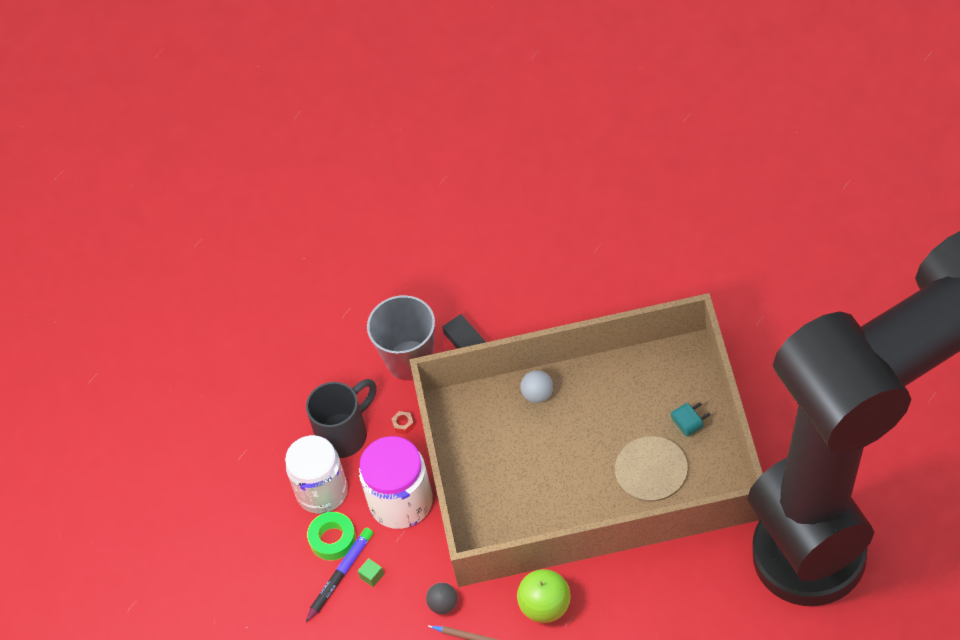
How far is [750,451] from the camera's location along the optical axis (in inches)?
117.79

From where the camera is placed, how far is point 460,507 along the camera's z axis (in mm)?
3075

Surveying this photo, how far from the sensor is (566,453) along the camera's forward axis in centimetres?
310.1

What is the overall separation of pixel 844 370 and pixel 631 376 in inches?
22.57

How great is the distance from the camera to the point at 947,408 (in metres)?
3.080

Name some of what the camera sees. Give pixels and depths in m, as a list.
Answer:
- charger [688,419]: 3.084 m
- cup [402,333]: 3.205 m

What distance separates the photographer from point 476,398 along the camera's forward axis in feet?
10.367

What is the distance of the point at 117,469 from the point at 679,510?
75.4cm

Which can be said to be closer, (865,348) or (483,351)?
(865,348)

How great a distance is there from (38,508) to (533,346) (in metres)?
0.683

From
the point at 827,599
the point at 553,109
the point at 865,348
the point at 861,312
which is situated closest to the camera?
the point at 865,348

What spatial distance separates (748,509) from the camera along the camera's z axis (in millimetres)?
2993

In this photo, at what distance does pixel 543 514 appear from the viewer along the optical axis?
3057 mm

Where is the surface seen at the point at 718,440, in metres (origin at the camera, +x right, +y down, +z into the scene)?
(0.307, 0.155, 3.087)

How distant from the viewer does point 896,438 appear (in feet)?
10.054

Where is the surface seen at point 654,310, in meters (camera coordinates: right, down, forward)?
(0.227, -0.012, 3.118)

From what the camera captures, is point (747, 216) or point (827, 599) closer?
point (827, 599)

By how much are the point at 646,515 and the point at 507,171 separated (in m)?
0.622
